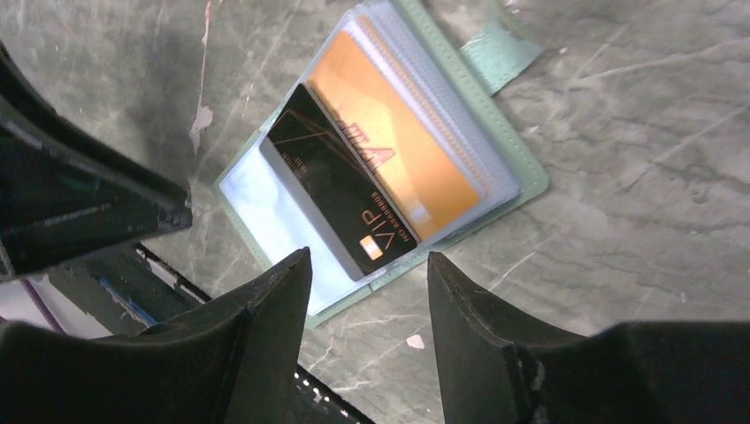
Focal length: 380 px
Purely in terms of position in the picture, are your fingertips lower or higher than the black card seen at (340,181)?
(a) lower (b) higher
(a) lower
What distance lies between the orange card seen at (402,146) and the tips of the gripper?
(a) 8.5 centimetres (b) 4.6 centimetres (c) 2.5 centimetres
(b) 4.6 centimetres
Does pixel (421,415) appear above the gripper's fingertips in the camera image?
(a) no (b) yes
(a) no
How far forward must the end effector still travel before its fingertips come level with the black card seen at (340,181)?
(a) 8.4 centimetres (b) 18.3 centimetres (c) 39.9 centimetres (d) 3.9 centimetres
(d) 3.9 centimetres
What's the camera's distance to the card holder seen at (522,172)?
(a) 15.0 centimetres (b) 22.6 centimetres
(a) 15.0 centimetres
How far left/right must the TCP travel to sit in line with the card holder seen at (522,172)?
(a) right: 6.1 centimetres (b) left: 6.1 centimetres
(a) right: 6.1 centimetres
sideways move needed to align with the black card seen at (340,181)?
left: 1.3 centimetres
